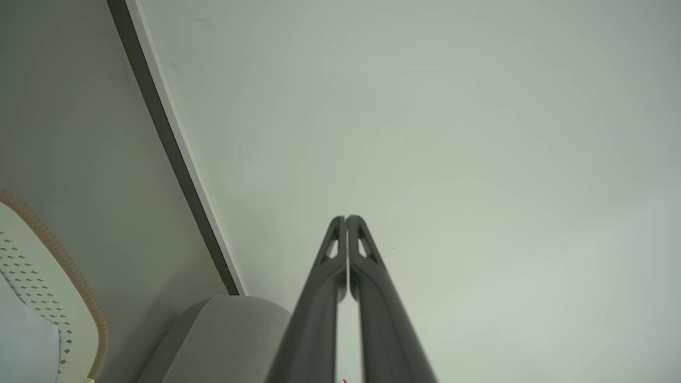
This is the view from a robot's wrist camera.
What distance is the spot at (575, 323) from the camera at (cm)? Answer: approx. 97.0 centimetres
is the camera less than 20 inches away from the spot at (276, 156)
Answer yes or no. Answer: no
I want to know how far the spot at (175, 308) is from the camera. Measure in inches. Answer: approx. 27.6 inches
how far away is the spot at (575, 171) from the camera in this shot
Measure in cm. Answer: approx. 63.1 centimetres
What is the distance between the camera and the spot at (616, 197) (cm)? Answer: approx. 65.9 centimetres
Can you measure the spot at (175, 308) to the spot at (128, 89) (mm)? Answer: approx. 566 millimetres
